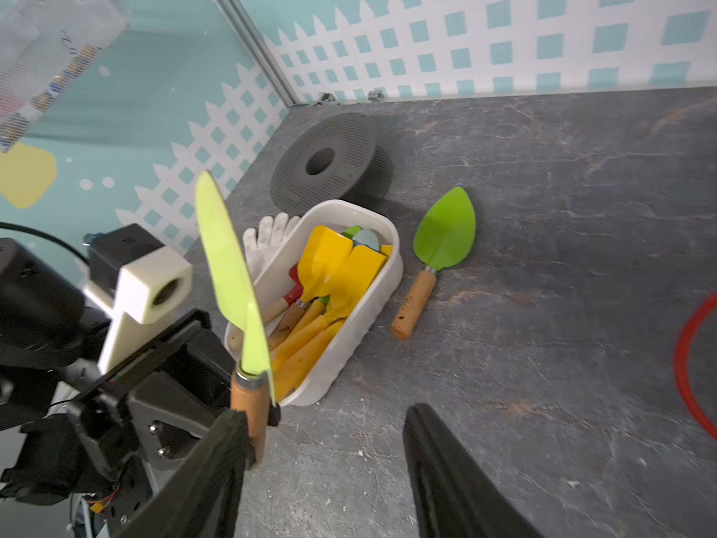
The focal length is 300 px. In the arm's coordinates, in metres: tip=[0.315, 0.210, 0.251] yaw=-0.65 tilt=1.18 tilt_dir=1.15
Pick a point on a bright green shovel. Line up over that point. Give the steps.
Bright green shovel: at (444, 240)
Spot straight below the gripper: (459, 482)
Gap right in the picture: about 0.042 m (measured parallel to the ground, though from here the point appears left of the landing spot)
Gap up in the picture: about 0.233 m
Picture right, in the arm's axes = (cos(yaw), sin(yaw)) = (cos(-0.65), sin(-0.65)) = (0.796, -0.605)
Picture up, in the arm's axes = (-sin(yaw), cos(yaw)) = (0.605, 0.796)
Move = gap right * picture right + gap up * picture up = 0.042 * (0.796, -0.605) + 0.233 * (0.605, 0.796) = (0.174, 0.160) m
Goal = tip + move = (0.315, 0.210) + (0.174, 0.160) = (0.489, 0.370) m
Length of the move = sqrt(0.174^2 + 0.160^2) = 0.236 m
Already lined up (within 0.02 m)? 0.236 >= 0.02, so no
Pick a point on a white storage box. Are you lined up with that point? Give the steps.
White storage box: at (333, 214)
Spot straight below the gripper: (459, 482)
Gap right in the picture: about -0.090 m
Gap up in the picture: about 0.296 m
Picture right, in the arm's axes = (cos(yaw), sin(yaw)) = (cos(-0.65), sin(-0.65)) = (0.796, -0.605)
Picture up, in the arm's axes = (-sin(yaw), cos(yaw)) = (0.605, 0.796)
Move = gap right * picture right + gap up * picture up = -0.090 * (0.796, -0.605) + 0.296 * (0.605, 0.796) = (0.107, 0.290) m
Goal = tip + move = (0.315, 0.210) + (0.107, 0.290) = (0.422, 0.500) m
Length of the move = sqrt(0.107^2 + 0.290^2) = 0.309 m
Lined up (within 0.02 m)? 0.309 >= 0.02, so no
